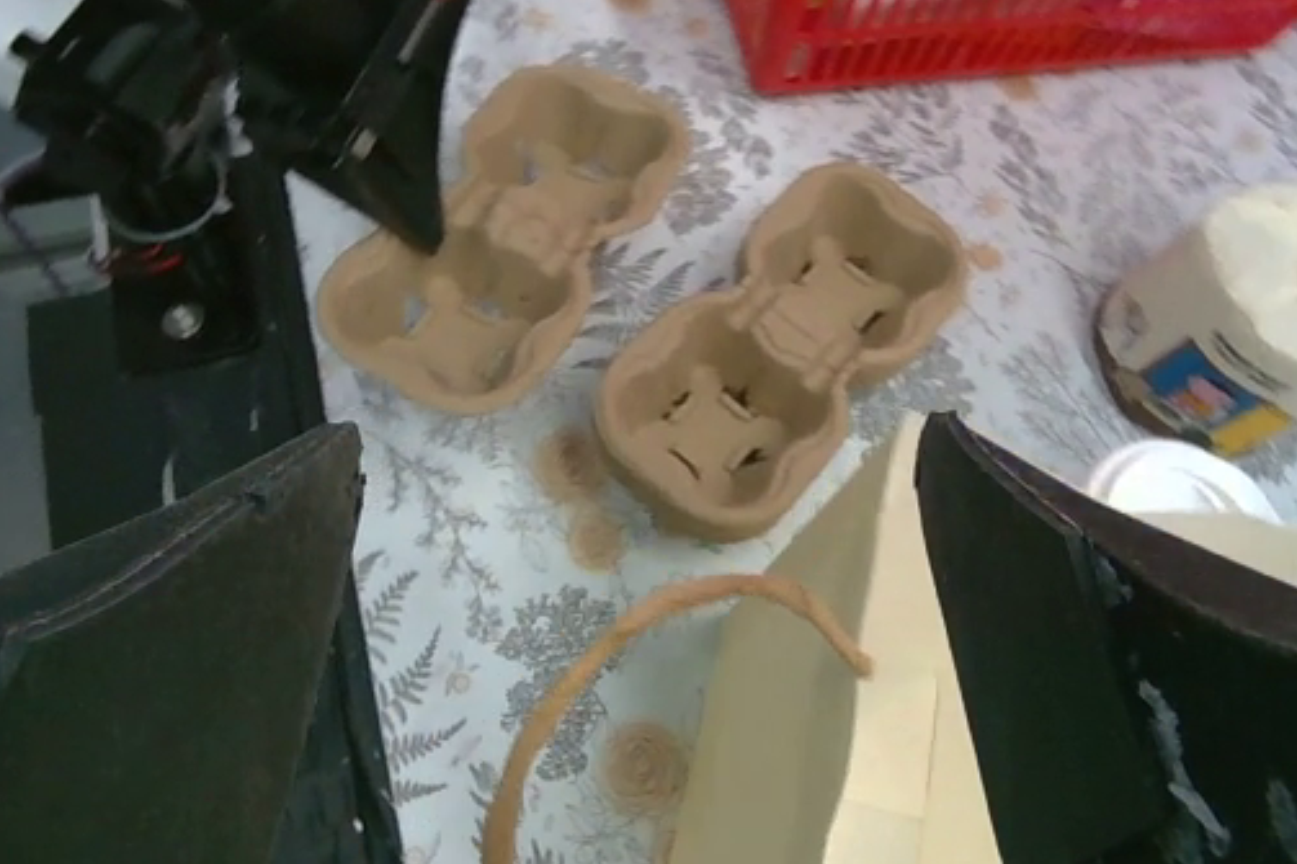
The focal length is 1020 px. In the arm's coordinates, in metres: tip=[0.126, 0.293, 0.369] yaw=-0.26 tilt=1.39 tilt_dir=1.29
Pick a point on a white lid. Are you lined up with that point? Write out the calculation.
White lid: at (1153, 475)
Going straight down, the gripper lands at: (570, 749)
Gap right in the picture ≈ 0.234 m
Gap up in the picture ≈ 0.092 m
Picture right, in the arm's axes = (cos(yaw), sin(yaw)) = (cos(-0.26), sin(-0.26)) = (0.966, -0.257)
Picture up, in the arm's axes = (-sin(yaw), cos(yaw)) = (0.257, 0.966)
Move = gap right × picture right + gap up × picture up = 0.234 × (0.966, -0.257) + 0.092 × (0.257, 0.966) = (0.250, 0.029) m
Goal = tip + move = (0.126, 0.293) + (0.250, 0.029) = (0.376, 0.322) m
Distance to move = √(0.250² + 0.029²) = 0.252 m
Lined up (within 0.02 m)? 0.252 ≥ 0.02, so no
